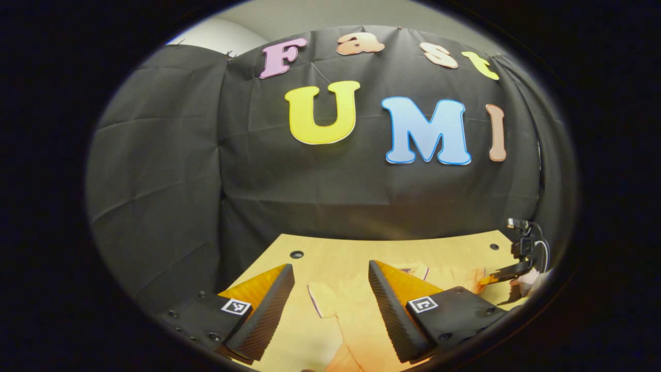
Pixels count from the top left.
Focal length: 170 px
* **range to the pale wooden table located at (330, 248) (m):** 0.665
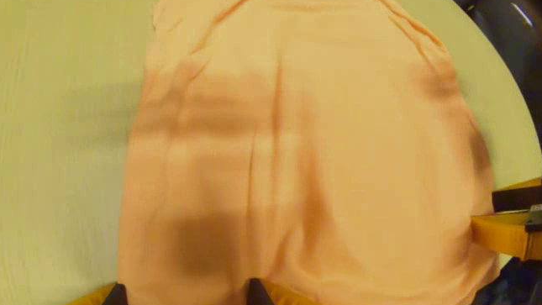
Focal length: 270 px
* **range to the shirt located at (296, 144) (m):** 0.166
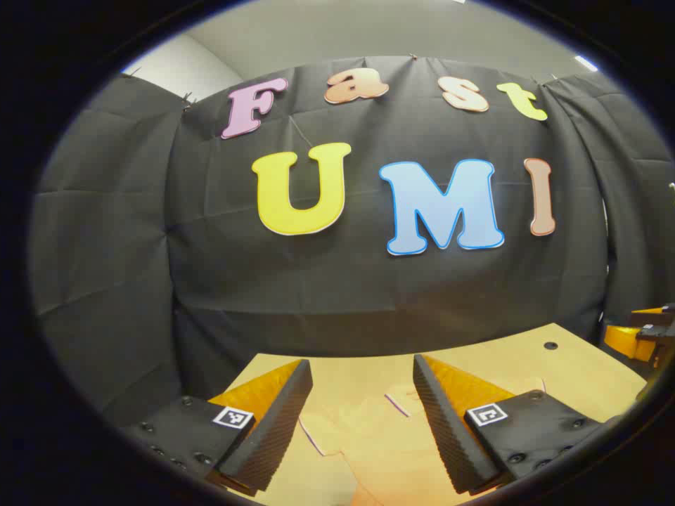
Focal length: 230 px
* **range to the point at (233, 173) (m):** 0.863
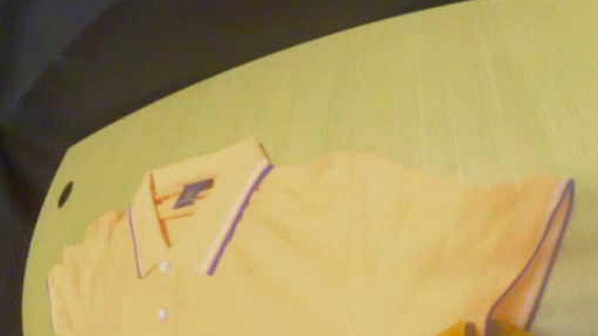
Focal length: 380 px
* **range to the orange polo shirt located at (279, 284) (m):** 0.223
